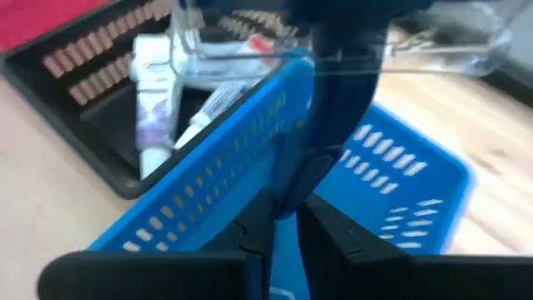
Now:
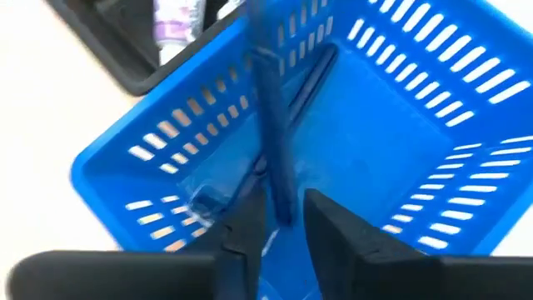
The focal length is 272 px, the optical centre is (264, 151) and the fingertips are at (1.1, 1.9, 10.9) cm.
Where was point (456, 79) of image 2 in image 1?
[378, 159]
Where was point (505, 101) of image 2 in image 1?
[416, 174]
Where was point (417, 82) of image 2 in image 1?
[353, 163]
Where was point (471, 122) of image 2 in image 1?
[398, 190]
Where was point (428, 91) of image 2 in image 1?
[362, 168]
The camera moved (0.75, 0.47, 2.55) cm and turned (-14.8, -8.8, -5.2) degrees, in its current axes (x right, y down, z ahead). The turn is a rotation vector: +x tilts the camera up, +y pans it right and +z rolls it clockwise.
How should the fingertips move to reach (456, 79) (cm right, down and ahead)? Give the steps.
In image 1: (378, 159)
Lens distortion: small
With the camera's turn undone = (378, 159) rotated by (14.8, 8.8, 5.2) degrees = (436, 99)
Disparity in x = 436 - 456 = -20 px
Pixels from centre = 436 - 264 = 172 px
Depth = (focal length × move right - pixels from centre × move ahead) / disparity = (272 × 0.75 - 172 × 2.55) / (-20) = (204 - 438.6) / (-20) = -234.6 / (-20) = 11.7 cm
Right of the camera ≈ 8.4 cm
Down from the camera ≈ -3.2 cm
From the fingertips = (right, down, depth) - fingertips = (8.4, -3.2, 11.7) - (1.1, 1.9, 10.9) = (7.3, -5.1, 0.8) cm
Between the fingers? no
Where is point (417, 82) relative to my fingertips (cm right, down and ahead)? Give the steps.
In image 1: (353, 163)
Lens distortion: small
With the camera's turn undone = (353, 163) rotated by (14.8, 8.8, 5.2) degrees = (406, 101)
Disparity in y = 101 - 82 = 19 px
Pixels from centre = 101 - 151 = -50 px
Depth = (focal length × move down - pixels from centre × move ahead) / disparity = (272 × 0.47 - (-50) × 2.55) / 19 = (127.84 - (-127.5)) / 19 = 255.34 / 19 = 13.4 cm
Right of the camera ≈ 7.7 cm
Down from the camera ≈ -3.4 cm
From the fingertips = (right, down, depth) - fingertips = (7.7, -3.4, 13.4) - (1.1, 1.9, 10.9) = (6.6, -5.3, 2.5) cm
Between the fingers? no
